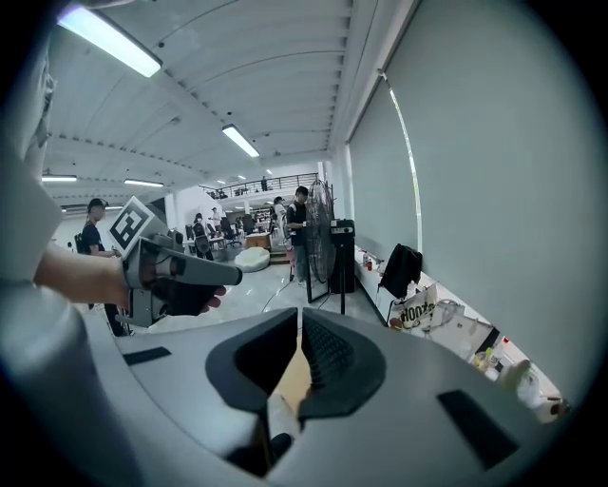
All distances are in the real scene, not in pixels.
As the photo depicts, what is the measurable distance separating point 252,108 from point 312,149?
7.585 ft

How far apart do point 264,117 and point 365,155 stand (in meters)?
1.906

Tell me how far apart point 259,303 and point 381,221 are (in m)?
2.225

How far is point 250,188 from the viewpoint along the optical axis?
472.3 centimetres

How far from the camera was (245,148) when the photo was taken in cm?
254.6

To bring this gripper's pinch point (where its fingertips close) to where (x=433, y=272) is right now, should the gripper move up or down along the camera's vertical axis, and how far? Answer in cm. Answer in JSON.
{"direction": "down", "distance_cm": 22.6}

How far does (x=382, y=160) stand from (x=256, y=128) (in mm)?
2465

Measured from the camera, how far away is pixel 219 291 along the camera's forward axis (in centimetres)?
18.5

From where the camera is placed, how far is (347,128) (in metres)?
2.223

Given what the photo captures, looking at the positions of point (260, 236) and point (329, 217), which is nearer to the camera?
point (329, 217)

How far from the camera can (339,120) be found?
2.083 metres

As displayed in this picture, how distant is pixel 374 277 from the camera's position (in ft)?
5.525

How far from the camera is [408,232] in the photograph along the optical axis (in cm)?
125.3

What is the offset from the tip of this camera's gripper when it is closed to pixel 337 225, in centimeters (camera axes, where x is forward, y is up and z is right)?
(95.7, 14.9, 27.0)

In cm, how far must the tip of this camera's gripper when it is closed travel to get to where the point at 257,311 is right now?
222.2

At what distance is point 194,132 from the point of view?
197.6 cm

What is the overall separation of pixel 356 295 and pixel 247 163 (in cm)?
463.4

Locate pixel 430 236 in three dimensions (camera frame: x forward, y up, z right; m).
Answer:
(0.947, 0.019, 1.046)

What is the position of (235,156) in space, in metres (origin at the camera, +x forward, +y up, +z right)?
(3.467, 2.282, -1.877)

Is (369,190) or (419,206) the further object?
(369,190)

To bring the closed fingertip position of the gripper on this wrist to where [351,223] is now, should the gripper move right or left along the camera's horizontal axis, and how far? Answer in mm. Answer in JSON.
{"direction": "right", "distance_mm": 373}

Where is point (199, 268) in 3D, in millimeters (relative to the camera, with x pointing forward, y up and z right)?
(139, -34, -116)

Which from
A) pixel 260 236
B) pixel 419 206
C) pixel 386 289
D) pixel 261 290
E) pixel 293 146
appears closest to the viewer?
pixel 419 206

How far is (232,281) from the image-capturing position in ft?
0.534

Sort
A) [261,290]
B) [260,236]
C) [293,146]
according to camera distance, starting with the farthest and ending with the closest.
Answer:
[260,236]
[293,146]
[261,290]

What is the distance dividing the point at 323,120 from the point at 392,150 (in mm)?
1890
